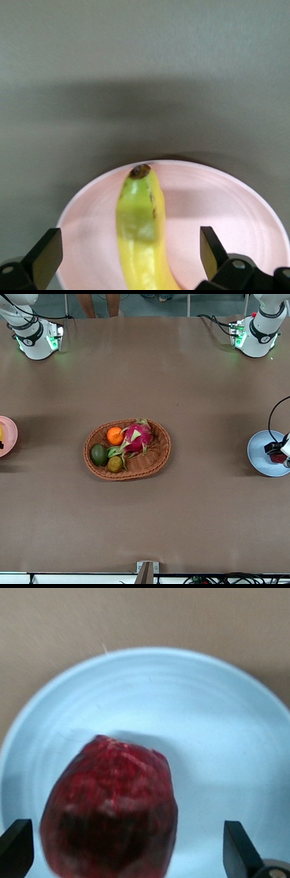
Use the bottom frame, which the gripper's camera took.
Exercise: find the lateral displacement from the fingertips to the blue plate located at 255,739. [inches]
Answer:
3.0 right
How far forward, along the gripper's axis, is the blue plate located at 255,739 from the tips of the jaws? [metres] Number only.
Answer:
0.040
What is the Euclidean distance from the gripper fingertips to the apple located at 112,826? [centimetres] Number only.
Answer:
3.5
